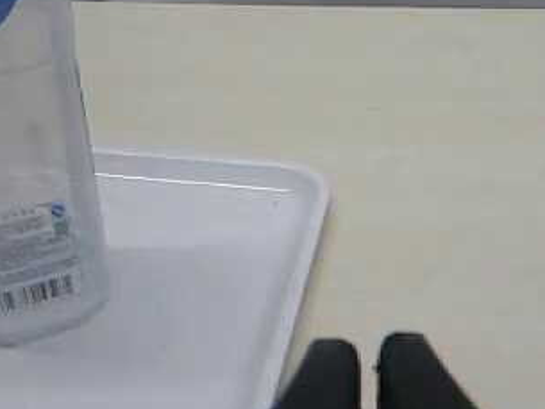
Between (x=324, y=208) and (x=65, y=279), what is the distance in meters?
0.136

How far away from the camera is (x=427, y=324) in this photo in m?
0.385

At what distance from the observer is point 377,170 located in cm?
48.6

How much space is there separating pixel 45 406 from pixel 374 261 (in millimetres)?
160

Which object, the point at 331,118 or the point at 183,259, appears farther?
the point at 331,118

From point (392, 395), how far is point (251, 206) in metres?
0.366

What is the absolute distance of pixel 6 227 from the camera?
1.171ft

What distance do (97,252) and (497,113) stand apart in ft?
0.884

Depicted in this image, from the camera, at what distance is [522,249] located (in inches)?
16.71

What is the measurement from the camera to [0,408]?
0.360 meters

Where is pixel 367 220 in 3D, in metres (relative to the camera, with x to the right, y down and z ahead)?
(0.049, 0.008, 0.449)

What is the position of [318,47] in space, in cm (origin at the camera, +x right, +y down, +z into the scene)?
(3.3, -11.1, 61.8)

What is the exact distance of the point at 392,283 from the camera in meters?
0.409

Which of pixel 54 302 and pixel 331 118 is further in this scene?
pixel 331 118

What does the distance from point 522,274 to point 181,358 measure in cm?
16.3

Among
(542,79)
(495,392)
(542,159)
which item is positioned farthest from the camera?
(542,79)

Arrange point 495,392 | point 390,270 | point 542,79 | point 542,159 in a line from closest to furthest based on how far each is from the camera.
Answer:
point 495,392
point 390,270
point 542,159
point 542,79

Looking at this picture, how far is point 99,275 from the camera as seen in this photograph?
0.397 metres

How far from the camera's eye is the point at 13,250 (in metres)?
0.363

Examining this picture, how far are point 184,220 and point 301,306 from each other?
0.088 metres

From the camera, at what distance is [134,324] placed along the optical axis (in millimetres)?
395

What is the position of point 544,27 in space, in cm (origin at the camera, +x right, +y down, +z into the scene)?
(20.0, -13.1, 63.9)

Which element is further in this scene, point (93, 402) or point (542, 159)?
point (542, 159)
